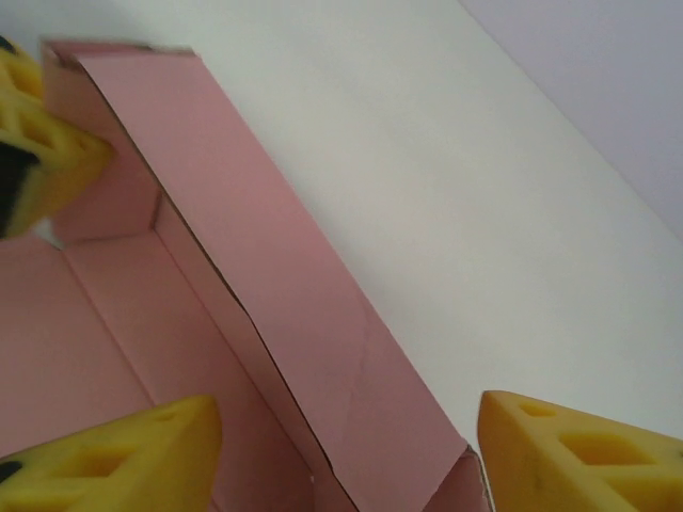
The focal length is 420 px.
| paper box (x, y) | <213, 192> |
